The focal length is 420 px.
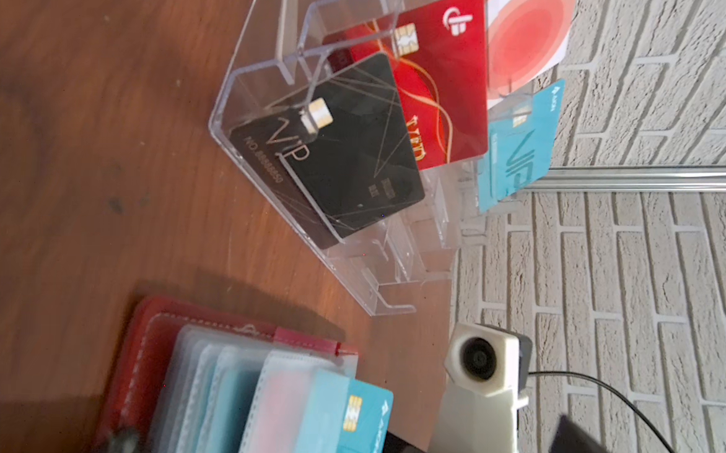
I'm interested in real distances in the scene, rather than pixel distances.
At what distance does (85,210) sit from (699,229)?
938 mm

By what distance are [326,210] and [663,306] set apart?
2.544 feet

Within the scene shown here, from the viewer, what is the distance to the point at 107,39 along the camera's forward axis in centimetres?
9.0

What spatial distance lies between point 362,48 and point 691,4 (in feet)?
1.825

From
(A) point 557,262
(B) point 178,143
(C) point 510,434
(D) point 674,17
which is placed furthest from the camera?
(A) point 557,262

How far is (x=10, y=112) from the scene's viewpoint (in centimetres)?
7.2

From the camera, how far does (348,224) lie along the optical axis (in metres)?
0.190

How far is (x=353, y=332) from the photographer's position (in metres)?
0.257

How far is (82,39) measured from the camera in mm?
84

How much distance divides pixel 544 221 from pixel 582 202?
81mm

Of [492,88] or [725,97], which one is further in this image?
[725,97]

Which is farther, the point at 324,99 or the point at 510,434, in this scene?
the point at 510,434

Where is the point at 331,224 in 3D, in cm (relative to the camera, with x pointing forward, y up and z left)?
(18.2, 0.1, 1.5)

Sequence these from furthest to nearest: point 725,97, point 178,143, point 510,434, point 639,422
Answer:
point 639,422
point 725,97
point 510,434
point 178,143

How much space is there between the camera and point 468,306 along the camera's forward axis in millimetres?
818

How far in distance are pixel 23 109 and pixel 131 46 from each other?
30 millimetres

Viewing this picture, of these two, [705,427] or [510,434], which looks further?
[705,427]

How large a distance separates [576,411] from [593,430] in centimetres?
3.2

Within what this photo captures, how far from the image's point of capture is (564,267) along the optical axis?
0.798 m

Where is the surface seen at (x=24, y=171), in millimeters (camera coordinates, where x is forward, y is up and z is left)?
(75, 10, 64)

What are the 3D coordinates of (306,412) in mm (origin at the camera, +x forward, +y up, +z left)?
(128, -52, 17)

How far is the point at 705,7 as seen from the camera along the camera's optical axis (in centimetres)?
49.7

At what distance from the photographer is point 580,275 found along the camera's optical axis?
78.5 centimetres
